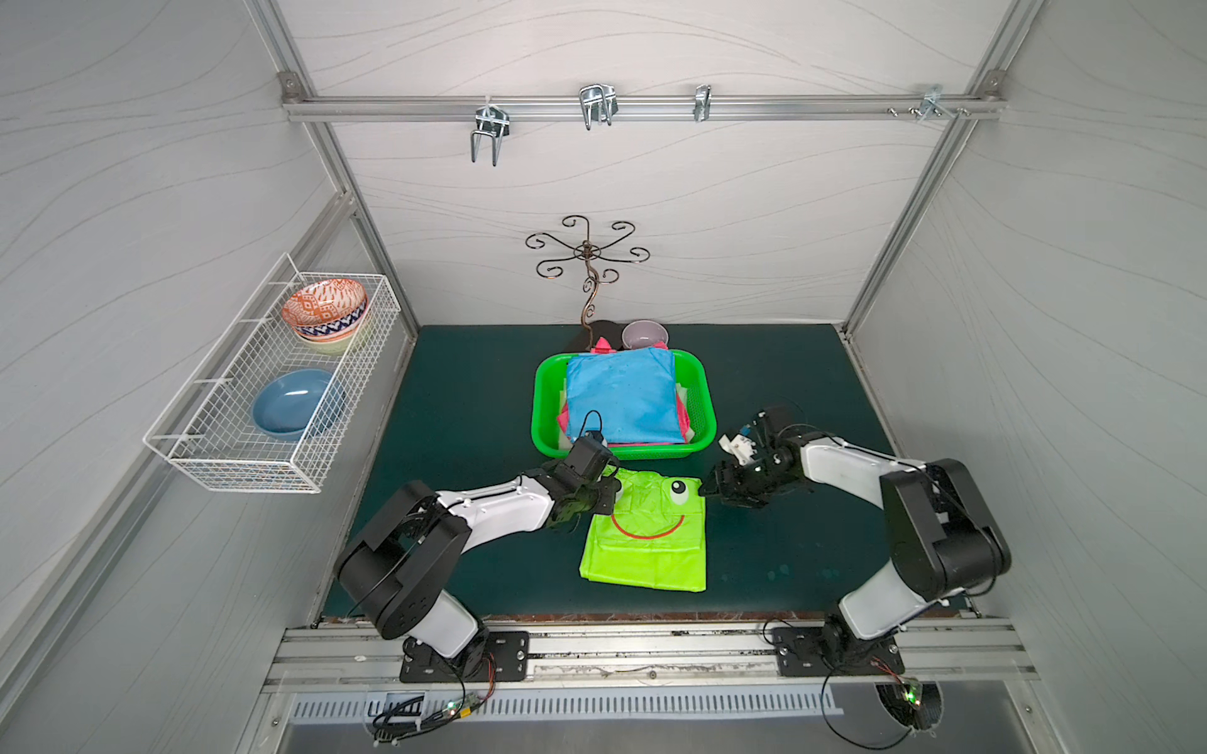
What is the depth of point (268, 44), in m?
0.739
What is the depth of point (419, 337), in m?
1.239
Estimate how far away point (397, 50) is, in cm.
77.5
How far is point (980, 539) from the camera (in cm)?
47.5
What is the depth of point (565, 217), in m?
0.999
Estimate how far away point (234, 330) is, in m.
0.679
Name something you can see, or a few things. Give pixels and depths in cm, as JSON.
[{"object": "aluminium top rail", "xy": [294, 106], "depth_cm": 77.7}, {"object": "dark metal hook stand", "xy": [588, 252], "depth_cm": 93.3}, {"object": "aluminium base rail", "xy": [560, 651], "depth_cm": 76.7}, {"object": "blue ceramic bowl", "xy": [283, 406], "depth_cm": 66.8}, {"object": "metal clip hook", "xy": [598, 102], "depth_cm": 77.4}, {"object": "metal bracket hook", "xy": [931, 103], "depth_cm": 77.8}]
